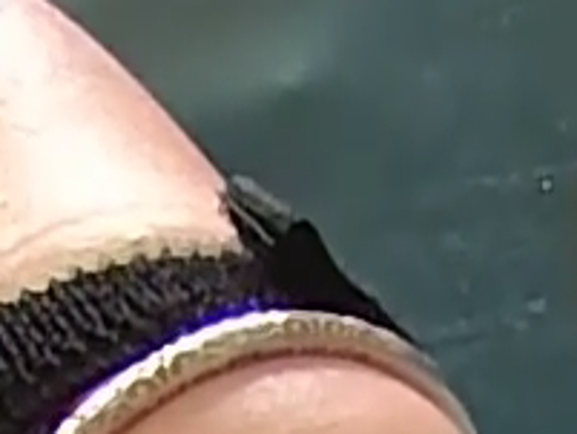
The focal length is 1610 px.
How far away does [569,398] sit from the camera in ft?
0.955

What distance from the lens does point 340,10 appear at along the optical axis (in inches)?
14.97

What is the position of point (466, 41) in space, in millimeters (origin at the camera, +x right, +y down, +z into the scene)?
(40, -39, 359)

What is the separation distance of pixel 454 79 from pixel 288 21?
0.058 metres

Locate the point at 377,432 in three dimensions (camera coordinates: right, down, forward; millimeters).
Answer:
(9, 21, 158)

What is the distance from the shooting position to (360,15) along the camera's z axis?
377 millimetres

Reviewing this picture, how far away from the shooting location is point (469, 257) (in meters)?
0.310

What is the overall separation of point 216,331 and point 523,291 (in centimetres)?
14.6

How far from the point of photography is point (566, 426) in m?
0.291

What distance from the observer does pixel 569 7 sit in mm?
351

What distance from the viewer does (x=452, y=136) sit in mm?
334

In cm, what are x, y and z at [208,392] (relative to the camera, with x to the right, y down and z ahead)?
(-0.8, 1.7, 15.9)

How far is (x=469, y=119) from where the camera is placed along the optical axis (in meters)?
0.337

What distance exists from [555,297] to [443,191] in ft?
0.133

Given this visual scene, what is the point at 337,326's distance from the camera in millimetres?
170
